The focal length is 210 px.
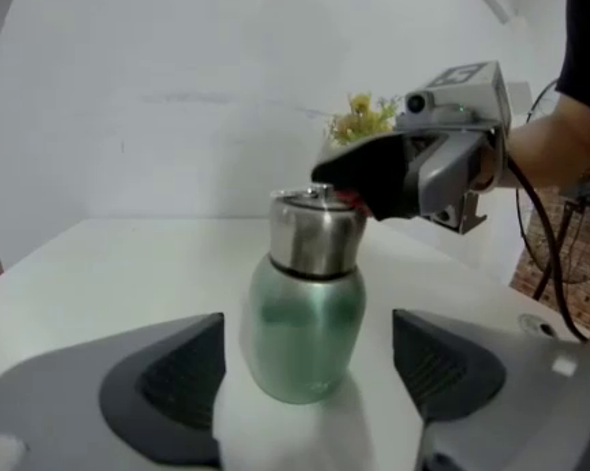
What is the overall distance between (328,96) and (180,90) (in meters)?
0.36

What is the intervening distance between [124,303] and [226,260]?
15.7 centimetres

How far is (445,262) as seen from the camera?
1.267 feet

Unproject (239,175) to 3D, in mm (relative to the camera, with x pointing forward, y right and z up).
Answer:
(474, -134, 143)

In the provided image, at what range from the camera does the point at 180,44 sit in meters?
0.32

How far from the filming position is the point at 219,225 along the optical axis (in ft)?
1.41

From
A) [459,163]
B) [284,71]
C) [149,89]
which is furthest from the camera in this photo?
[284,71]

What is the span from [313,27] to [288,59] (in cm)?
12.3

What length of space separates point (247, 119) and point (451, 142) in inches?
17.62

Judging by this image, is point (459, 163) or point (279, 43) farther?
point (279, 43)

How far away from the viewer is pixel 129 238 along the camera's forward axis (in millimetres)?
332

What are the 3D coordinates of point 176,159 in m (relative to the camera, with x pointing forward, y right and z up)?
(0.416, -0.270, 0.169)

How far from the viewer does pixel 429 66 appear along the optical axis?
509mm

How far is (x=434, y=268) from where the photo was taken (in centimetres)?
36.1

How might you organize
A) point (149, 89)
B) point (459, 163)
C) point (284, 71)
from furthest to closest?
1. point (284, 71)
2. point (149, 89)
3. point (459, 163)

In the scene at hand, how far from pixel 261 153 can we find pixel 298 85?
0.648ft

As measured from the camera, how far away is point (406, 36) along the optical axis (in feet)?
1.46

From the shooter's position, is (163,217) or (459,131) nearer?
(459,131)

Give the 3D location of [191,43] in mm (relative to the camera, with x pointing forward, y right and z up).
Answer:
(325, -240, 424)

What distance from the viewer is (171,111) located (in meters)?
0.37

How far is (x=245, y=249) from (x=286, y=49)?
18.86 inches

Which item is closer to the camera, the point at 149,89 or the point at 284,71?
the point at 149,89

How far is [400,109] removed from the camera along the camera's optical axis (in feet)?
1.76
